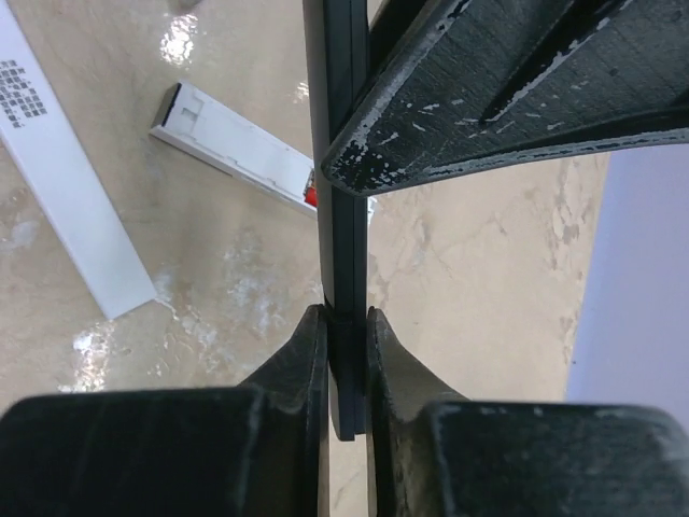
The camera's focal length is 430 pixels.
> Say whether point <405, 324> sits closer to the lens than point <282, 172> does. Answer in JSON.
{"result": false}
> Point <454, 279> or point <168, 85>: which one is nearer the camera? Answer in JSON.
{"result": "point <168, 85>"}
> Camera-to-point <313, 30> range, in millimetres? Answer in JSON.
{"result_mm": 88}
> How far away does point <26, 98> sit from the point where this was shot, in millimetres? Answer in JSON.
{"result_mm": 191}
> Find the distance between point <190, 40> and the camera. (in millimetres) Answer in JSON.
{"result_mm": 236}
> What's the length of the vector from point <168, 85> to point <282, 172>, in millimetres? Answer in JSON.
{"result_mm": 77}
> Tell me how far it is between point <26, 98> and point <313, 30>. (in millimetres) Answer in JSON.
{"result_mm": 176}
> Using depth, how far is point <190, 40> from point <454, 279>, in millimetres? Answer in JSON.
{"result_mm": 291}
